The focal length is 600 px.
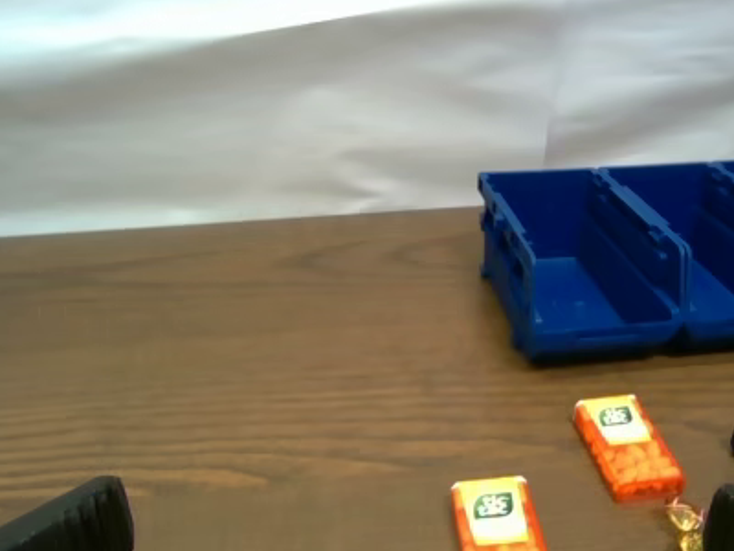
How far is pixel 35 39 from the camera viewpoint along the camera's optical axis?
54.7cm

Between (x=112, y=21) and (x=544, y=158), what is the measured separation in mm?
420

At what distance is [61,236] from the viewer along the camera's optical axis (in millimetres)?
624

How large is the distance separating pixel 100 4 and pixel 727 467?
0.589m

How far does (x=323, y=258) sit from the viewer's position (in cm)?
55.0

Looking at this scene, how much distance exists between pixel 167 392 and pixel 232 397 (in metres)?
0.044

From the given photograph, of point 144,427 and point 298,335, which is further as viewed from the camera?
point 298,335

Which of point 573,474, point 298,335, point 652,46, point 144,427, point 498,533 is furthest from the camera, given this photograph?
point 652,46

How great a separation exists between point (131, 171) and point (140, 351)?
0.788 ft

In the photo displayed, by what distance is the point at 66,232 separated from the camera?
2.081ft

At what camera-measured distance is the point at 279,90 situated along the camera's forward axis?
56.9 cm

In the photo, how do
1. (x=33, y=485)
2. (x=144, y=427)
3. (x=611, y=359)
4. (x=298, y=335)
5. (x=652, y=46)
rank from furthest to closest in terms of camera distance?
(x=652, y=46)
(x=298, y=335)
(x=611, y=359)
(x=144, y=427)
(x=33, y=485)

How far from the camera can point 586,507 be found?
0.290m

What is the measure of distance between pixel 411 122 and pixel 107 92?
0.283m

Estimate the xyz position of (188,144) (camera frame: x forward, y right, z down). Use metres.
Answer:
(0.593, -0.171, -0.127)

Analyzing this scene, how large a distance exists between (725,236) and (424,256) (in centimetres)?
24.7

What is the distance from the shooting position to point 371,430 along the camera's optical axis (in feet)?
1.152

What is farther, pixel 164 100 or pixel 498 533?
pixel 164 100

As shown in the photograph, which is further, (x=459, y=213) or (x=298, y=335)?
(x=459, y=213)

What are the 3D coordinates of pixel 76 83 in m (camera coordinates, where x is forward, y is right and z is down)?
(0.565, -0.263, -0.174)

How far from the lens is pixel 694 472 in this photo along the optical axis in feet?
0.995

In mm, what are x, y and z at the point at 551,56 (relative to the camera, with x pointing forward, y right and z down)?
(553, 174, -205)

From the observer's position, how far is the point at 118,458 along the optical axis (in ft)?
1.137
